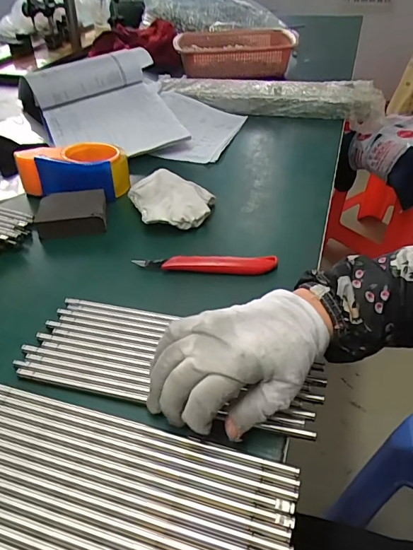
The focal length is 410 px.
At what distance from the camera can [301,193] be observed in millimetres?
572

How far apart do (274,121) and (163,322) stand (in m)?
0.55

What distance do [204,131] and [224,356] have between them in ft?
1.75

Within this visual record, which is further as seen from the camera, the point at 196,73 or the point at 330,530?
the point at 196,73

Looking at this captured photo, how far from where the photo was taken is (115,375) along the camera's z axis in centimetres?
34.3

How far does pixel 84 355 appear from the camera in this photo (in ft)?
1.18

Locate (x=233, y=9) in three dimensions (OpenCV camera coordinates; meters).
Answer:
(0.079, -0.767, 1.191)

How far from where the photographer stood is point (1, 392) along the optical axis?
332 mm

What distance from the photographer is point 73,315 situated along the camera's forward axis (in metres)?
0.40

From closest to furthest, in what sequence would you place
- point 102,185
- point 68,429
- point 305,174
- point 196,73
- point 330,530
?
point 68,429 < point 330,530 < point 102,185 < point 305,174 < point 196,73

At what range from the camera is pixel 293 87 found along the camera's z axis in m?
0.79

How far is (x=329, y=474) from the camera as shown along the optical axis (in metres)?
0.99

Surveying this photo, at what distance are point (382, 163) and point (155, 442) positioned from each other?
121.7 cm

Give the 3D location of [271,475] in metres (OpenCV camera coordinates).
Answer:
(0.044, 0.135, 0.277)

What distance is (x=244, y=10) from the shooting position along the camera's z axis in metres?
1.19

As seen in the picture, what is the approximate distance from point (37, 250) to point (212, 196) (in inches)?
9.09

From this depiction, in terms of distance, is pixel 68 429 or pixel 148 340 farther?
pixel 148 340

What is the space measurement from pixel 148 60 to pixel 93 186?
384mm

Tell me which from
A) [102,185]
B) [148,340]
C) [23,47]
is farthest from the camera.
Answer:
[23,47]

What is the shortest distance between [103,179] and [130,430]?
352 millimetres

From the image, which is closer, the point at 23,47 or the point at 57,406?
the point at 57,406

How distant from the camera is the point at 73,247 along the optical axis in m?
0.51

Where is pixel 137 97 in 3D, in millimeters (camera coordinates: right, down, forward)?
(-129, -332, 770)
